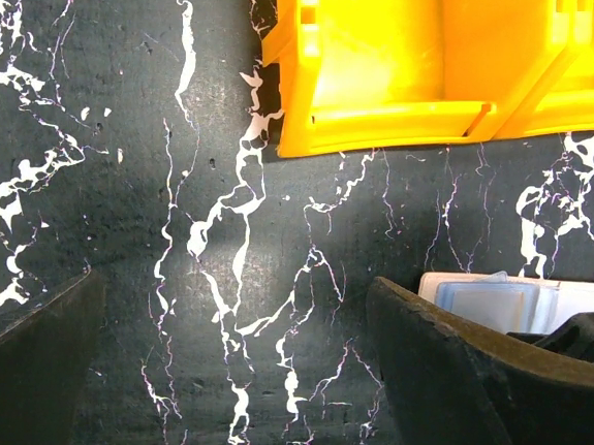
(1) Which is nearer in depth, the spot at (480, 331) or the spot at (395, 253)?
Solution: The spot at (480, 331).
(2) Verify: the spot at (408, 223) has smaller depth from the camera than the spot at (486, 439). True or false?
Solution: False.
(3) Need to know if the spot at (536, 61) is further from the camera than the spot at (244, 68). True or false?
Solution: False.
(4) Depth estimate for the spot at (404, 229), please.
Solution: 291 millimetres.
(5) how far the spot at (404, 229) from the spot at (395, 253)
Solution: 16 millimetres.
(6) Estimate the real-world distance between the spot at (244, 68) and the spot at (486, 439).
Solution: 217 millimetres.
